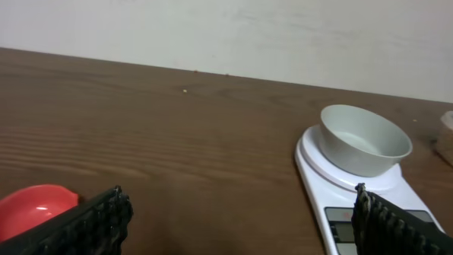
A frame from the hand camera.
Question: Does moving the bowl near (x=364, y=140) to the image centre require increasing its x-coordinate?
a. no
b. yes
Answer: a

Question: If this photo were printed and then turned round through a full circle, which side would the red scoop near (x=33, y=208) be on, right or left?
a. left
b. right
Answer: a

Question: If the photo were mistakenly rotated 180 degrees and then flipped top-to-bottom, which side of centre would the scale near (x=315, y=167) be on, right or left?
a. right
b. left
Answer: b

